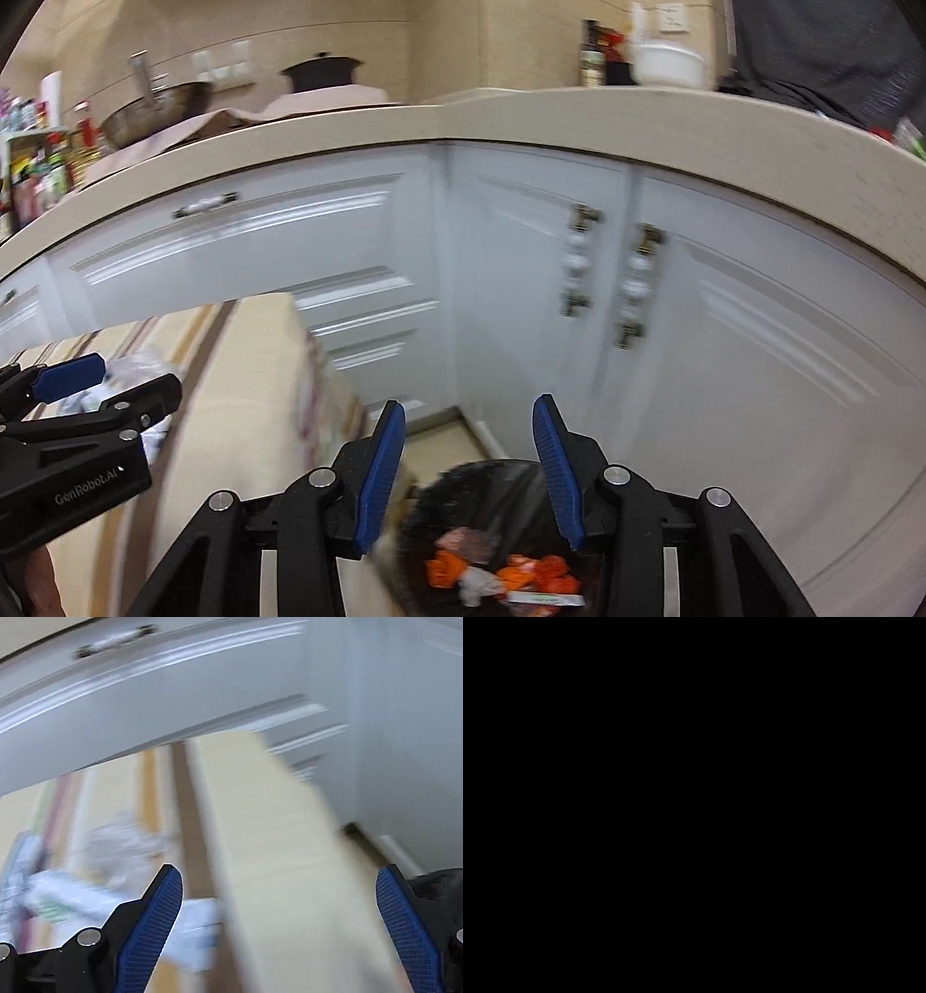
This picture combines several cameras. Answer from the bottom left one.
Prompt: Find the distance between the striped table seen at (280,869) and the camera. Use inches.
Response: 9

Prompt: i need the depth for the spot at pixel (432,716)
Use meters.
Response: 0.45

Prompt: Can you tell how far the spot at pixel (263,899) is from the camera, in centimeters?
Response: 21

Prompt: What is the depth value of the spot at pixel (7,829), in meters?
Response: 0.32

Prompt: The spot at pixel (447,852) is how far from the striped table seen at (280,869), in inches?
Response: 19

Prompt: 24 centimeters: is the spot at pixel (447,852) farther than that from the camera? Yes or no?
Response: Yes.

